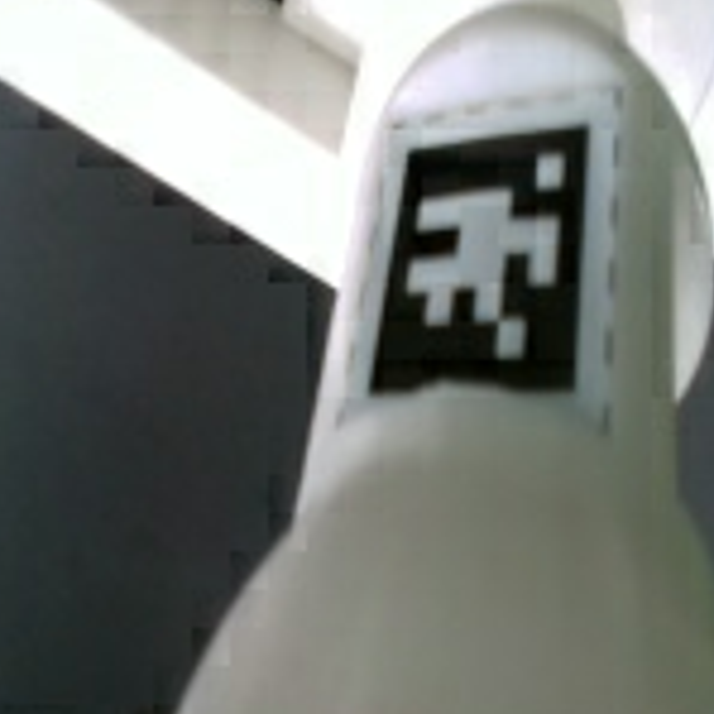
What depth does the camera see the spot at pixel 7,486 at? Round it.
27 cm
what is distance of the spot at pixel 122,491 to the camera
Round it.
27 cm
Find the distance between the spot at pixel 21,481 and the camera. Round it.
27 cm
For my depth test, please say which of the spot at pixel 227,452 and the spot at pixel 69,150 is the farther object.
The spot at pixel 227,452
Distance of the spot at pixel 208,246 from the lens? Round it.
23 cm
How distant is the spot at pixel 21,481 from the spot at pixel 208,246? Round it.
10 cm
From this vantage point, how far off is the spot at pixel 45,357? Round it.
25 cm
